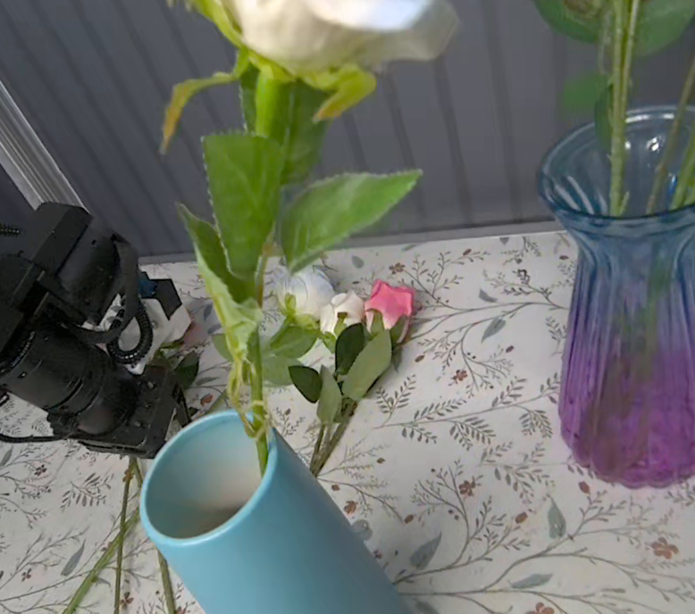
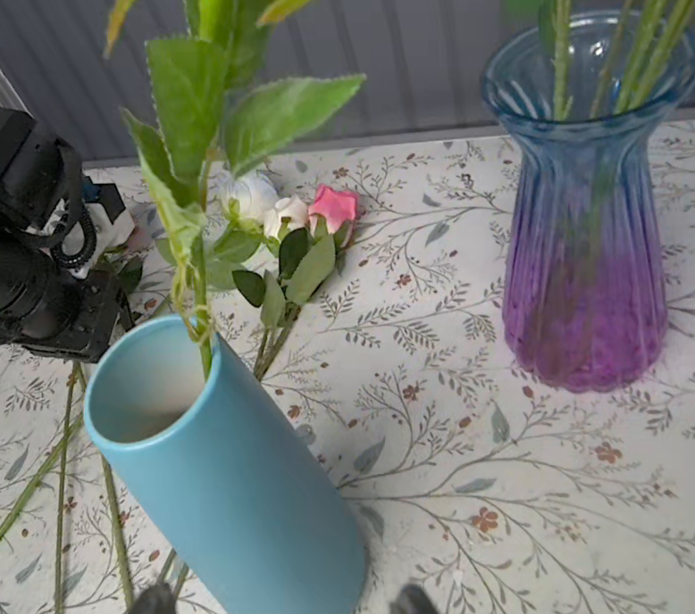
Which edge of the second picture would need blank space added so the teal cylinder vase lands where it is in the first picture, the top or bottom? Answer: Top.
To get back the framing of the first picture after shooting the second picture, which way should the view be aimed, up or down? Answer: Up.
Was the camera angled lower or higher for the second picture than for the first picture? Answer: Lower.
